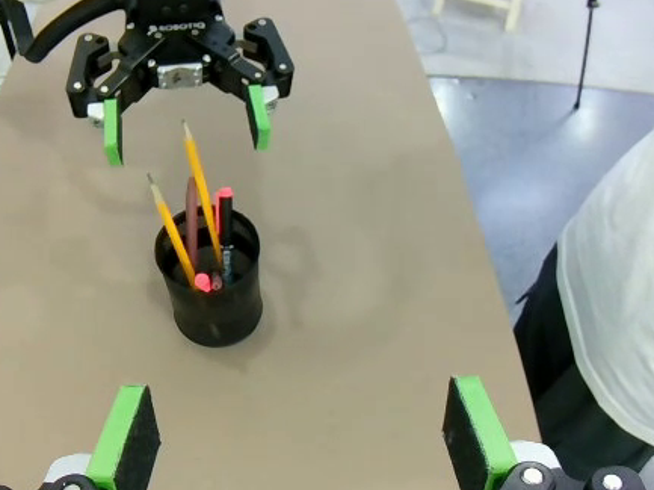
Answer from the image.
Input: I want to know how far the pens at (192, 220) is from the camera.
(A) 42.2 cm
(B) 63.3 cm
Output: A
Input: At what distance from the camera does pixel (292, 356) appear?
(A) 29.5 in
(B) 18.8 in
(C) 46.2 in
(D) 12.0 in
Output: B
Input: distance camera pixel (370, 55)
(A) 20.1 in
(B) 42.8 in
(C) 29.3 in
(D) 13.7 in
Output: C
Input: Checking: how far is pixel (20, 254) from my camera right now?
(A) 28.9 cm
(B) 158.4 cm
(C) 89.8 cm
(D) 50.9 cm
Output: D
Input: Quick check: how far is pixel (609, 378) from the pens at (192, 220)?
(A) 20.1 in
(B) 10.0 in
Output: A
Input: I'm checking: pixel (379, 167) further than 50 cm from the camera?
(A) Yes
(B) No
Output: A
